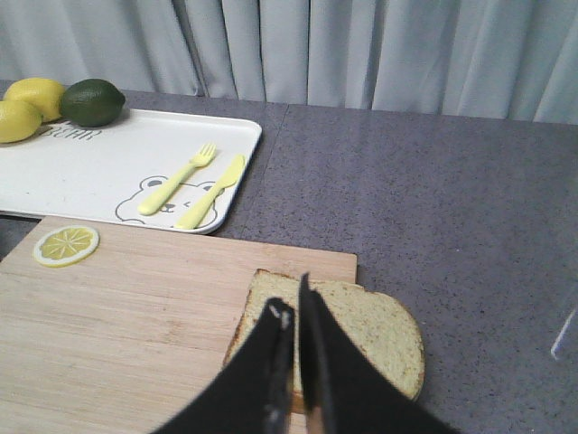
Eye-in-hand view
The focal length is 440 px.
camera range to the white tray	57 cm
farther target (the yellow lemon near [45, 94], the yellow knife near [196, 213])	the yellow lemon
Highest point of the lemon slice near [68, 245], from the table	2 cm
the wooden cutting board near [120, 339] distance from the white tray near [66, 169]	30 cm
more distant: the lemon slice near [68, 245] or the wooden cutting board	the lemon slice
